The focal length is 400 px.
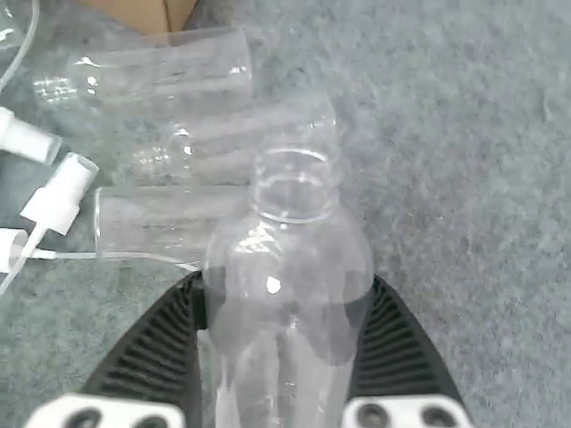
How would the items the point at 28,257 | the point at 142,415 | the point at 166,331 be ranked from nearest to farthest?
the point at 142,415, the point at 166,331, the point at 28,257

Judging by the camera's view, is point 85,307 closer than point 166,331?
No

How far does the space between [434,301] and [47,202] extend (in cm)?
24.2

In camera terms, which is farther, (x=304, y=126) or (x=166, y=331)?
(x=304, y=126)

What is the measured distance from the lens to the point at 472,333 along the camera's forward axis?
0.894ft

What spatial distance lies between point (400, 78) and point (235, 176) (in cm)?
13.8

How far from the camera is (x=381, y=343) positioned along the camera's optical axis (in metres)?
0.101

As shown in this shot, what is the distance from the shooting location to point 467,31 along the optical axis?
0.305m

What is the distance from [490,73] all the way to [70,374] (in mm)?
343

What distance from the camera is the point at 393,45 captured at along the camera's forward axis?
0.954 ft

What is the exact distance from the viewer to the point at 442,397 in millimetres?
81

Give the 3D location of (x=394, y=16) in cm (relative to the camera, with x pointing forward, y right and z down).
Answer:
(29.6, 7.4, -14.5)

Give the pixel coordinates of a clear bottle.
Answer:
(285, 254)

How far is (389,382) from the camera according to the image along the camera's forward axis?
0.289ft

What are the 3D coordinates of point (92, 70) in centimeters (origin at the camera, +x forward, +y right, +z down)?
(24.5, -12.2, -8.7)

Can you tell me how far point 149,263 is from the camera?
9.37 inches

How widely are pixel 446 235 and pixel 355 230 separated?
6.8 centimetres

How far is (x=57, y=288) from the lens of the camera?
228 mm
